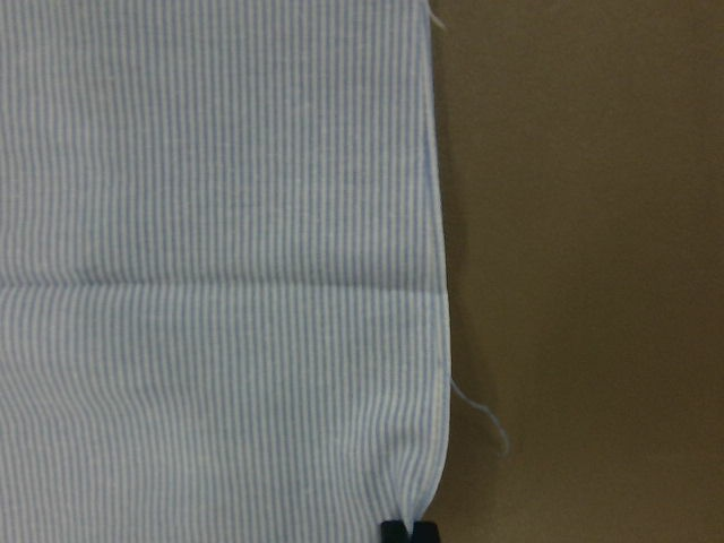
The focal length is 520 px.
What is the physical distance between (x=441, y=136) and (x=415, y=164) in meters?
0.01

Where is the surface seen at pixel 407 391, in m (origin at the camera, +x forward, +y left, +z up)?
(0.164, -0.014, -0.038)

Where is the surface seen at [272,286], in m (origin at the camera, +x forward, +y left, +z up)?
(0.165, 0.029, -0.005)

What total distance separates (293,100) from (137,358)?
0.308ft

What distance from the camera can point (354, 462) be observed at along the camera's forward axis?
16.6cm

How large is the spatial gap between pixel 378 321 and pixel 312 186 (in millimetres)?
47

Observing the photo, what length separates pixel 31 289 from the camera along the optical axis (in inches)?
6.54

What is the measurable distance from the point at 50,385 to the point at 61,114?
8.5cm

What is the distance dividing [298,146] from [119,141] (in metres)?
0.06

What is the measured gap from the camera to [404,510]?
0.532 feet

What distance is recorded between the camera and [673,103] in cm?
15.7

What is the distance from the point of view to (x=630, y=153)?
15.8cm

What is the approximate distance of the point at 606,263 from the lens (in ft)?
0.53

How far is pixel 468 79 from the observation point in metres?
0.16

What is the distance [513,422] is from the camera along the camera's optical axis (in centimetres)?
16.7

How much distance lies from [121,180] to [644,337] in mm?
170

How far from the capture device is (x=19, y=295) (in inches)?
6.51

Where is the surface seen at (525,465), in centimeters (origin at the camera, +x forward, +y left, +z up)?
(16.8, -5.2, -6.3)
